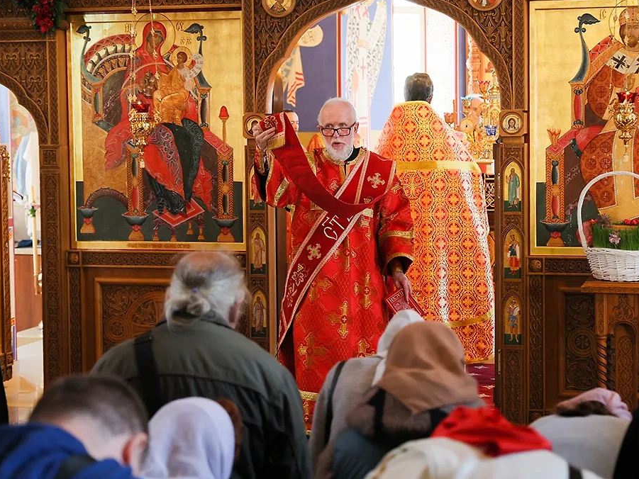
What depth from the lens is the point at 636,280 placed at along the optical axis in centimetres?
507

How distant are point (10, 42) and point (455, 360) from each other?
4751 millimetres

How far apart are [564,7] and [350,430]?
3.90 m

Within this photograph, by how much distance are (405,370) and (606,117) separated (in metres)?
3.84

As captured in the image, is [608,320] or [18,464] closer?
[18,464]

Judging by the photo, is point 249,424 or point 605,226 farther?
point 605,226

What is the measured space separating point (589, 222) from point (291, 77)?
494cm

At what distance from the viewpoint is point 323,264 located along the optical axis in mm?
4896

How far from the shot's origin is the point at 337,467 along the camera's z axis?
2398 millimetres

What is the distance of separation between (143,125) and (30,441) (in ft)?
13.8

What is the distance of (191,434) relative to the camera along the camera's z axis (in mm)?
1996

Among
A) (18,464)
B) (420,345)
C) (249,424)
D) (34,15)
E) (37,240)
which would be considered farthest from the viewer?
(37,240)

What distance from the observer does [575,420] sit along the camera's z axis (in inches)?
93.8

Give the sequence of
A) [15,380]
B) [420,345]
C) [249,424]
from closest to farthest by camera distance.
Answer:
[420,345]
[249,424]
[15,380]

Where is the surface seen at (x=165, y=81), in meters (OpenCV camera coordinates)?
(-0.98, -1.01, 5.99)

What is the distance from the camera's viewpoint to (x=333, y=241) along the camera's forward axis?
4.88 m

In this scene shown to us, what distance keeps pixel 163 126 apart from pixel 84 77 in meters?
0.60

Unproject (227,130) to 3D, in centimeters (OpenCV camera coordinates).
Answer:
(-58, -69, 596)

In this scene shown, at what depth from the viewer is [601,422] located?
93.4 inches

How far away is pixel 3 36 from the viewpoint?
238 inches

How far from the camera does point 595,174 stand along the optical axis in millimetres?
5604

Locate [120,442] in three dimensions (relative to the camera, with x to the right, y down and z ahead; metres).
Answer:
(-0.35, 0.36, 1.65)

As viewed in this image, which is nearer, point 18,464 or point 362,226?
point 18,464
